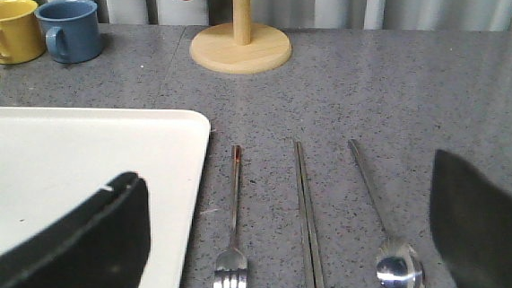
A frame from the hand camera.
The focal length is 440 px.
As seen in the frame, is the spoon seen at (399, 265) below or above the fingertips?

below

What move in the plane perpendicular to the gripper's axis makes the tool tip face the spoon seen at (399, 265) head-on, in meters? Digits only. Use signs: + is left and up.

-0.09, -0.19

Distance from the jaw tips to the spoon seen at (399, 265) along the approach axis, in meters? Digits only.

0.18

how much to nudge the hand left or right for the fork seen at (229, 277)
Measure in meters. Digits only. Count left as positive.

+0.04

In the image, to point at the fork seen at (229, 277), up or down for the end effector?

down

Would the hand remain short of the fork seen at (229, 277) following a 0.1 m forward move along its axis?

yes

